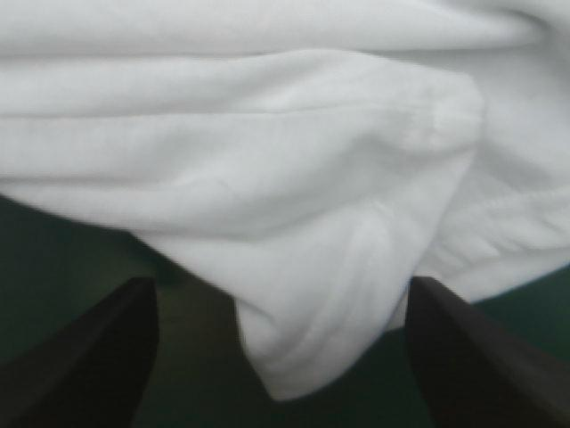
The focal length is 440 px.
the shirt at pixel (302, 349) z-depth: 14 centimeters
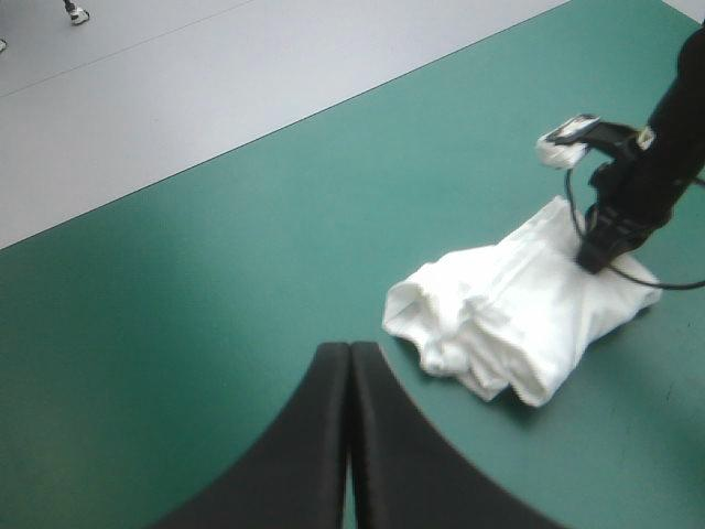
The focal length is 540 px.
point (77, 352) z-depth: 57 centimeters
